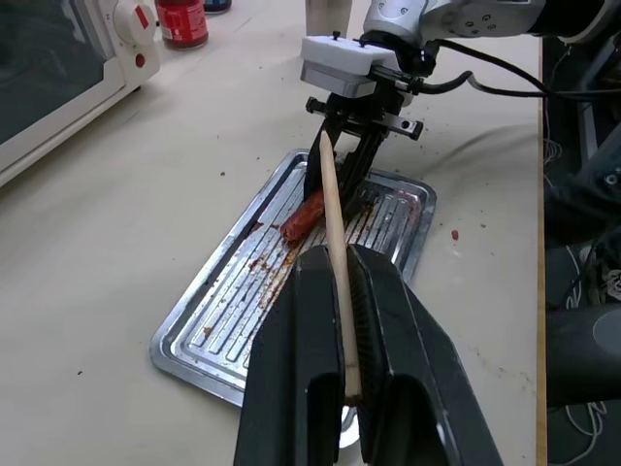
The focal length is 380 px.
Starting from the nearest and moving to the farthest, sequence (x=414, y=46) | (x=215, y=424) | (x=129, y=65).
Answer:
(x=215, y=424), (x=414, y=46), (x=129, y=65)

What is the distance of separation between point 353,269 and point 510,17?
11.43 inches

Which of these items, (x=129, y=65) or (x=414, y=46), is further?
(x=129, y=65)

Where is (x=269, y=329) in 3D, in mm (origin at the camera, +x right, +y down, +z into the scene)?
(-7, 17, 69)

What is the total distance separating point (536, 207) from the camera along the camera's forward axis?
32.5cm

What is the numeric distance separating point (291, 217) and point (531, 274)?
0.608 ft

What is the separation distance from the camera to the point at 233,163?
35.4 centimetres

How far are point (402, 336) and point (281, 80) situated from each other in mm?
438

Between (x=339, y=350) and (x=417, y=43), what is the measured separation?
286 mm

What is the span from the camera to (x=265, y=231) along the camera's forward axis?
11.68 inches

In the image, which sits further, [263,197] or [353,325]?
[263,197]

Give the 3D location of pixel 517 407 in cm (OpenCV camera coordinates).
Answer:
(12.4, 10.3, 22.4)

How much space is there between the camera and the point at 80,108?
1.106ft

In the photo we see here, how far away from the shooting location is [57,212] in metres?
0.319

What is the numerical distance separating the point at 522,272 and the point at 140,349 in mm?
273

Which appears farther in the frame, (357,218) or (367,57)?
(357,218)

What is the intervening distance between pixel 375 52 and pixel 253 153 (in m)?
0.160

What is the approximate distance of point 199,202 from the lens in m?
0.322

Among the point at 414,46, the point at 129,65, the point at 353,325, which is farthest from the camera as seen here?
the point at 129,65

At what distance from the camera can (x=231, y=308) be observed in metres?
0.250

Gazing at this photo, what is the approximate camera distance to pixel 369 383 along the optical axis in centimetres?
6.5

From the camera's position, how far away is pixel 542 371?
239mm

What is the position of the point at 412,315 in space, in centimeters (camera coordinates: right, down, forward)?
(1.9, 1.5, 6.9)
